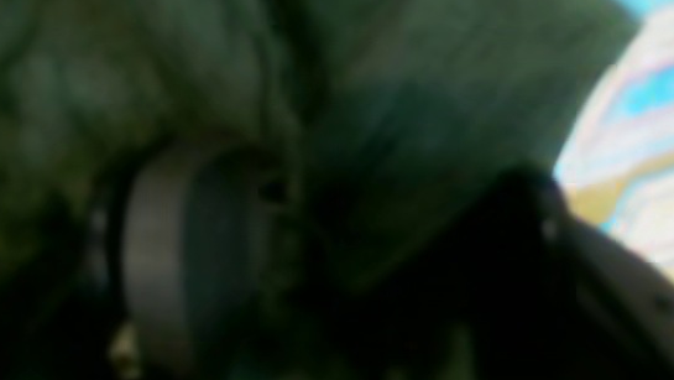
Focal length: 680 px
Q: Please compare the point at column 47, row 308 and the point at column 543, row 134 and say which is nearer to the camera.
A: The point at column 47, row 308.
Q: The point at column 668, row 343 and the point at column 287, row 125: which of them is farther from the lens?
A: The point at column 287, row 125.
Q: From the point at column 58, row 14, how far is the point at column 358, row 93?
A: 4.4cm.
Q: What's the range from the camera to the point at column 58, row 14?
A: 9.8cm.
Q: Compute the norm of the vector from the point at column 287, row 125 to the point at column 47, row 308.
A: 4.3cm.
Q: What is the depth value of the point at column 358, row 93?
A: 10.0cm.
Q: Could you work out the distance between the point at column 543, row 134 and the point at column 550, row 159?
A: 0.7cm.
